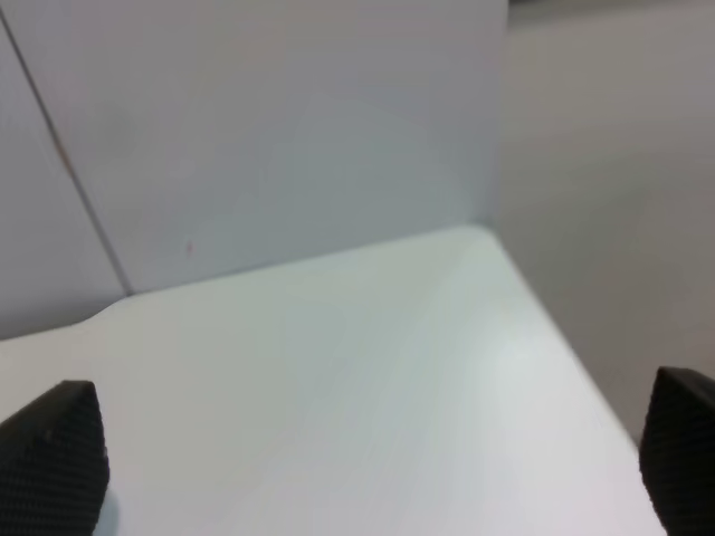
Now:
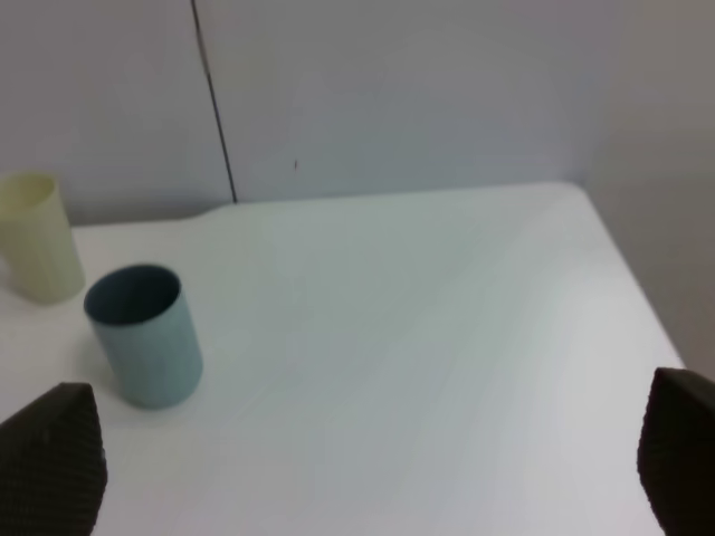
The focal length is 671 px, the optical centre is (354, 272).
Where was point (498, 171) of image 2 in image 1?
[404, 225]
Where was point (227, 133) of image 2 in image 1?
[107, 230]
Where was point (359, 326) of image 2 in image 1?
[279, 432]
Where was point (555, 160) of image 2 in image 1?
[460, 207]
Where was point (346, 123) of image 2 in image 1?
[237, 202]
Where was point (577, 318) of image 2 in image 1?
[503, 386]
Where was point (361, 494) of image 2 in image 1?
out of view
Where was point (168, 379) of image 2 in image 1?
out of view
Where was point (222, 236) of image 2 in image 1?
[119, 340]
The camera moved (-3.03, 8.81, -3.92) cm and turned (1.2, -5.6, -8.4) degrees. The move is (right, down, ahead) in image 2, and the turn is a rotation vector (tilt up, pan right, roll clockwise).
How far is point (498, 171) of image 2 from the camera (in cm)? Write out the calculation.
Same point in image 1: (404, 225)
Lens distortion: small
With the camera's turn undone = (404, 225) rotated by (-1.2, 5.6, 8.4) degrees = (476, 251)
Parallax in y = 251 - 171 = 80 px
Pixels from centre = 251 - 272 = -21 px
Depth = (focal length · move down - pixels from centre · move ahead) / parallax = (671 · 8.81 - (-21) · (-3.92)) / 80 = (5911.51 - 82.32) / 80 = 5829.19 / 80 = 72.9 cm
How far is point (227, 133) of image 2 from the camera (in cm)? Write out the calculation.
Same point in image 1: (107, 230)
Lens distortion: small
With the camera's turn undone = (107, 230) rotated by (-1.2, 5.6, 8.4) degrees = (187, 215)
Parallax in y = 215 - 133 = 82 px
Pixels from centre = 215 - 272 = -57 px
Depth = (focal length · move down - pixels from centre · move ahead) / parallax = (671 · 8.81 - (-57) · (-3.92)) / 82 = (5911.51 - 223.44) / 82 = 5688.07 / 82 = 69.4 cm
